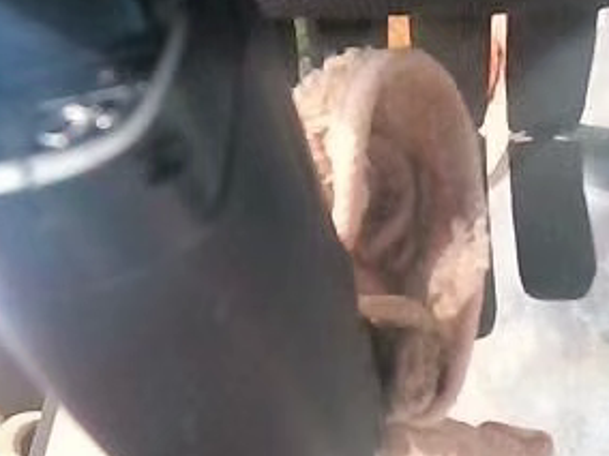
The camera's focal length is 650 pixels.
the spot at pixel (296, 255) z-depth - 2.7 in
camera range to the spot at pixel (363, 412) - 3.6 in
farther of the spot at pixel (185, 26) and the spot at pixel (569, 110) - the spot at pixel (569, 110)
